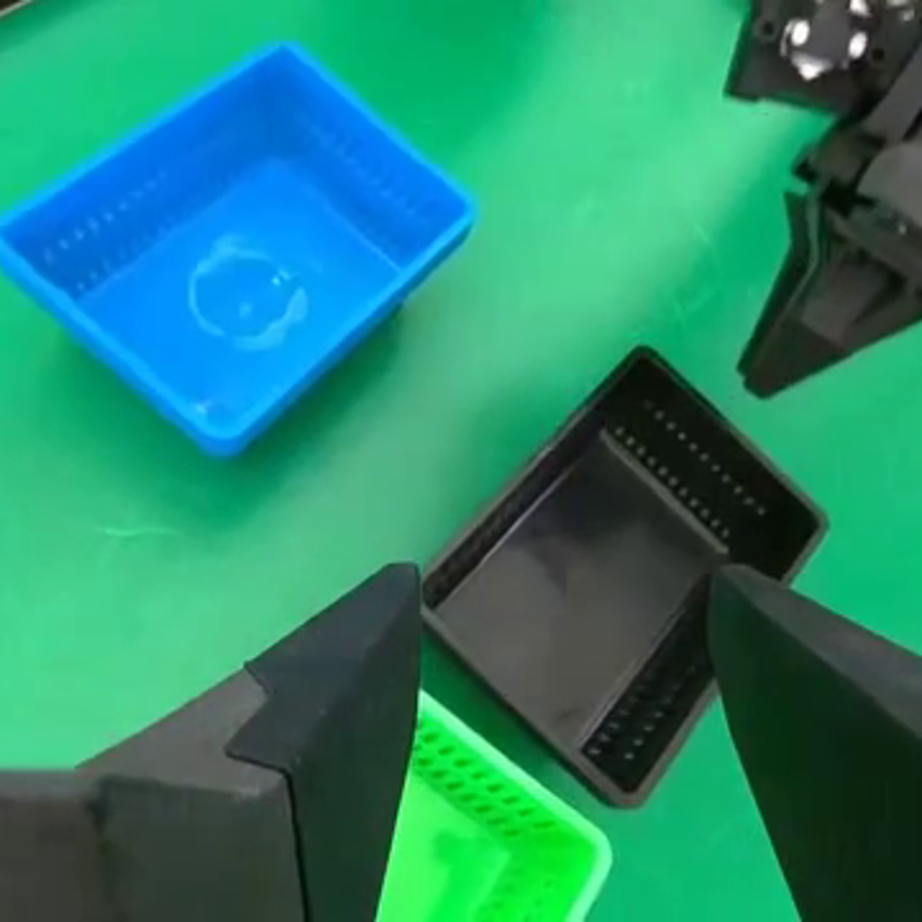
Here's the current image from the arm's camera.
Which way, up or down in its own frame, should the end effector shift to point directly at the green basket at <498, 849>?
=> You'd move down.
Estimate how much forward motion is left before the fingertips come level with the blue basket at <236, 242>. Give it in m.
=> 0.289 m in the pointing direction.
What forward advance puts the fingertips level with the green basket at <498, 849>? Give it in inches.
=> 5.9 in ahead.
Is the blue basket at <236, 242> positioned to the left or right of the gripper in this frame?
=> Confirmed: left.
